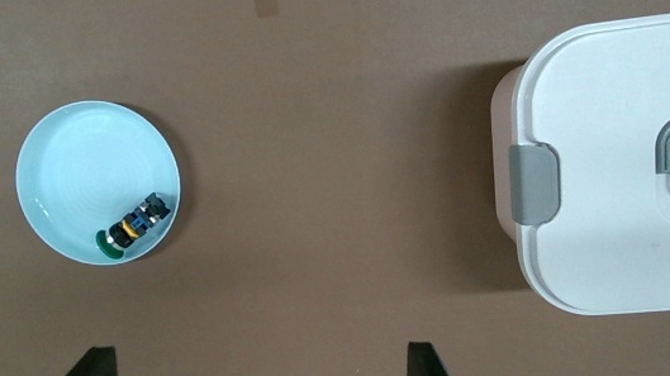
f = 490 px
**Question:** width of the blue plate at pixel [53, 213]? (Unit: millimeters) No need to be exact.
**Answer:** 186

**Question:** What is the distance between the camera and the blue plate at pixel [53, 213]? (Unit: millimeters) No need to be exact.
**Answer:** 564

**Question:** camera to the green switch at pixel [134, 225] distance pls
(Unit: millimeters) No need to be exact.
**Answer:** 525

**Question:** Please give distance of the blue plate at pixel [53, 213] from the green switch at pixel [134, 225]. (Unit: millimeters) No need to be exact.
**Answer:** 115

